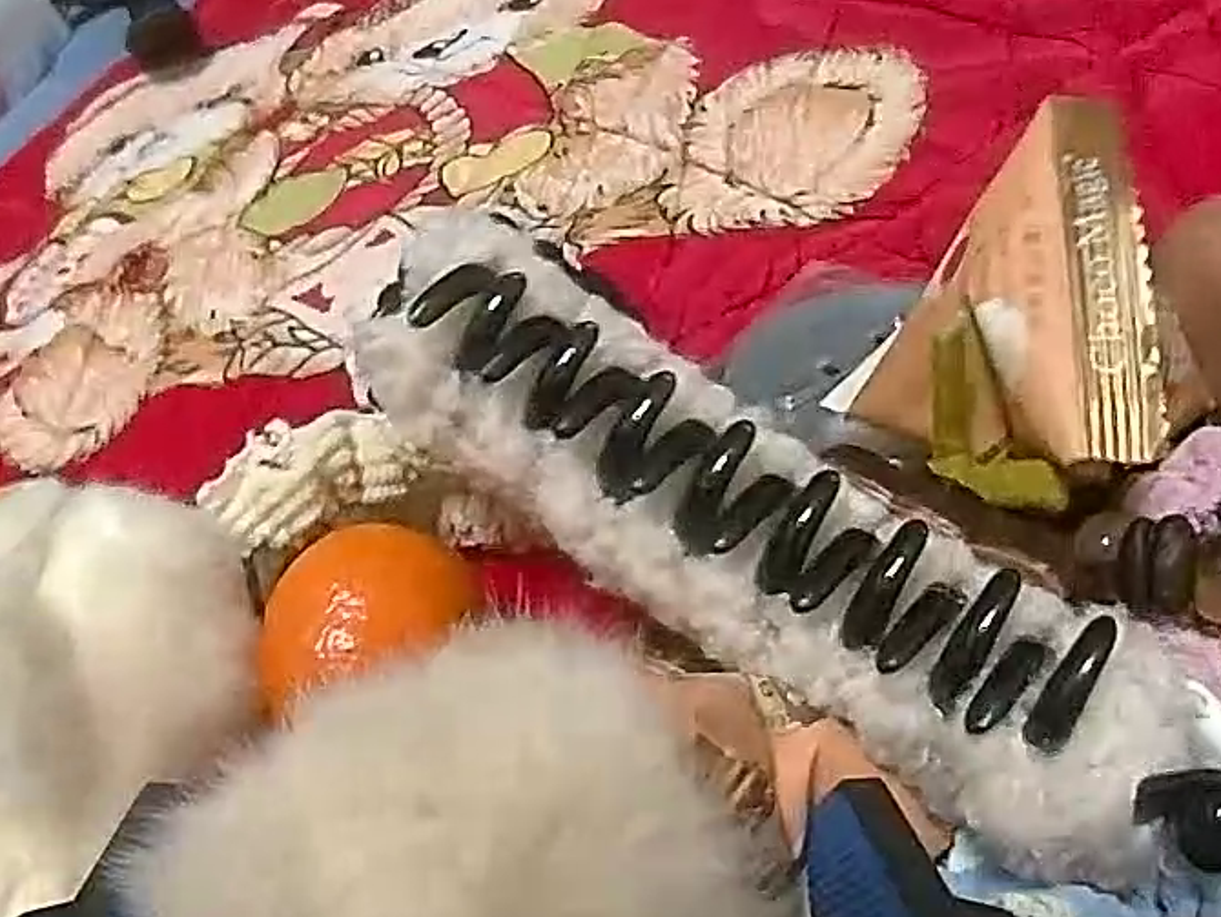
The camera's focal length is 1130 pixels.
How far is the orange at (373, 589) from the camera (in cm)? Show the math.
Actual size ≈ 3.2 cm
Opposite edges: (258, 646), (456, 550)
Size in pixels = √((456 - 258)² + (646 - 550)²) = 220 px
Distance = focal length × actual size / size in pixels = 1130 × 3.2 / 220 = 16.4 cm
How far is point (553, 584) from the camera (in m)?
0.15
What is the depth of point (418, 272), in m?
0.15
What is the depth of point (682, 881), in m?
0.10
